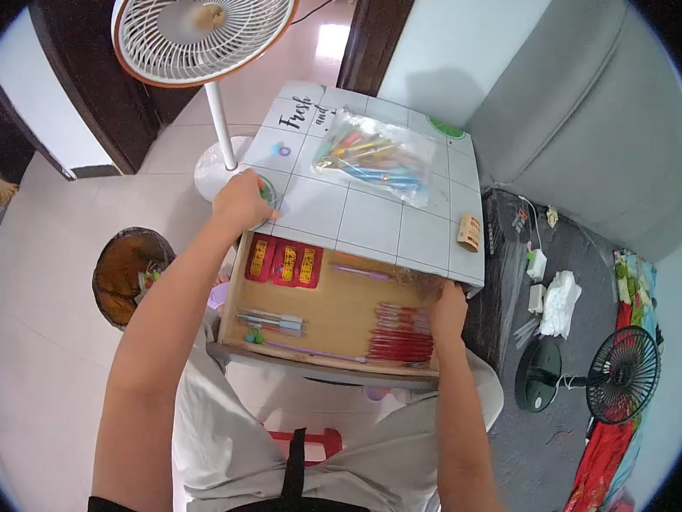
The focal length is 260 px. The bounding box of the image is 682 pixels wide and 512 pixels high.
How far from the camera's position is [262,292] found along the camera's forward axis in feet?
1.573

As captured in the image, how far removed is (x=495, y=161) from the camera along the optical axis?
504 mm

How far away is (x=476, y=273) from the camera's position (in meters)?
0.441

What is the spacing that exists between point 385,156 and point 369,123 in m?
0.089

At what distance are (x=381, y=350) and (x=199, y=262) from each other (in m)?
0.377

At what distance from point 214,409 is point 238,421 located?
0.054 m

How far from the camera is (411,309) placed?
1.728ft

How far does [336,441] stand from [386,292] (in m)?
0.496

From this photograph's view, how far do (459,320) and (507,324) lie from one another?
142mm

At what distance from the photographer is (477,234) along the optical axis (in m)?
0.448

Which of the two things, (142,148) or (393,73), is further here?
(142,148)

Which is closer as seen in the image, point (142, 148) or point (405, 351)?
point (405, 351)

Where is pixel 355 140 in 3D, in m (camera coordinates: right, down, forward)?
(0.029, -0.218, 0.463)

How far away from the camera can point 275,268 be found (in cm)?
49.2

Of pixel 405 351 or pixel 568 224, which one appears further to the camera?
pixel 568 224

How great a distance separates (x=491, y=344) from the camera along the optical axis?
1.496 ft

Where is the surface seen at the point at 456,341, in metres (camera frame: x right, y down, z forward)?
(0.182, 0.132, 0.367)

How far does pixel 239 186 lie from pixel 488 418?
1.758ft

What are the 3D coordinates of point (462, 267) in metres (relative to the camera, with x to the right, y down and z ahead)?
(0.219, 0.020, 0.436)

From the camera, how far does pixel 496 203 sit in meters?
0.510

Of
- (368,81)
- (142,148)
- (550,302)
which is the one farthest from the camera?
(142,148)

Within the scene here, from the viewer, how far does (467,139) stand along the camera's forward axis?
1.817ft

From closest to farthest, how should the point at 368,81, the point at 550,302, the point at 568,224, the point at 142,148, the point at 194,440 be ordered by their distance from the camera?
the point at 194,440, the point at 550,302, the point at 368,81, the point at 568,224, the point at 142,148
